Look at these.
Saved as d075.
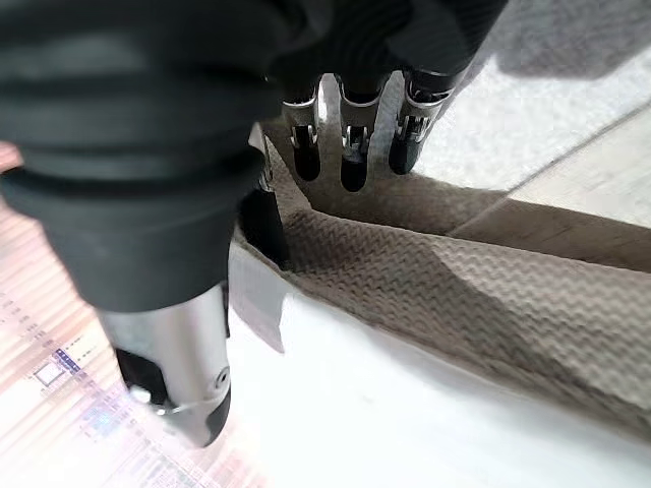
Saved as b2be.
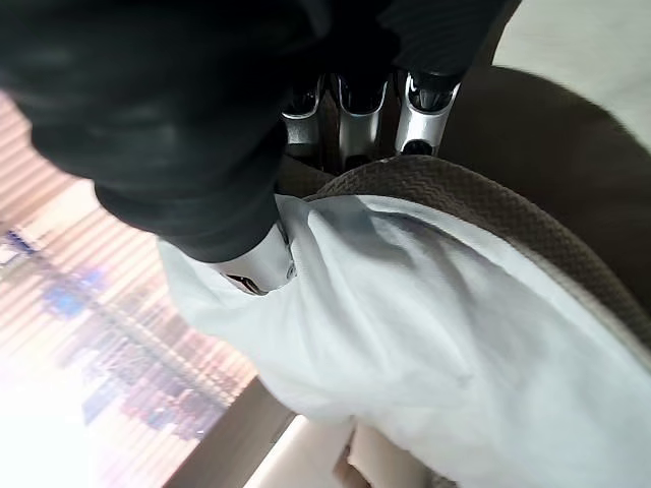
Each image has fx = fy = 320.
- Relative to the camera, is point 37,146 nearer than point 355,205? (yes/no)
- Yes.
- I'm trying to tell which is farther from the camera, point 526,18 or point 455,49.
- Point 526,18.
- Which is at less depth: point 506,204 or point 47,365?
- Point 506,204.
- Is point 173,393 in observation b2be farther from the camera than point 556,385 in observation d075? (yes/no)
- Yes.
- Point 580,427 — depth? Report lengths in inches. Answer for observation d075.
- Around 3.2 in.
